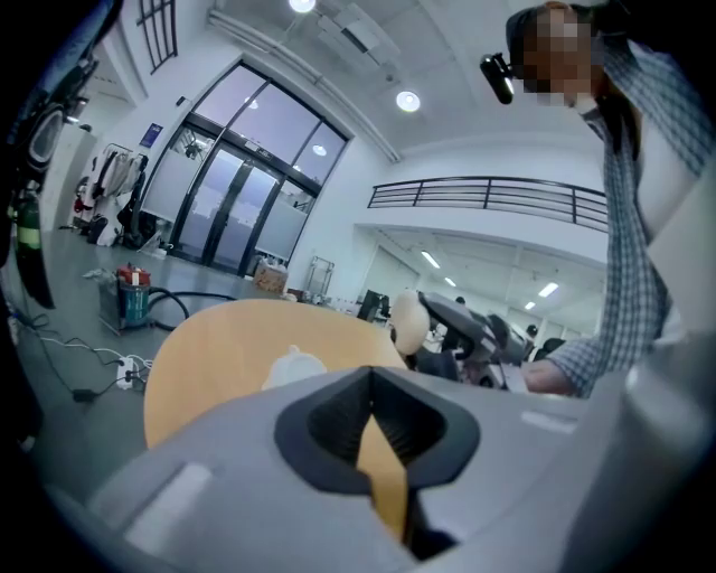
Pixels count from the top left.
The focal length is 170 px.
[INFO] the surface at x=206, y=284 vs the surface at x=375, y=207 farther: the surface at x=375, y=207
[INFO] distance camera to the surface at x=316, y=297: 348 cm
[INFO] range to the surface at x=481, y=262: 340 cm
[INFO] closer to camera (the surface at x=435, y=244 vs the surface at x=258, y=254): the surface at x=258, y=254
[INFO] the surface at x=458, y=254 depth: 366 cm
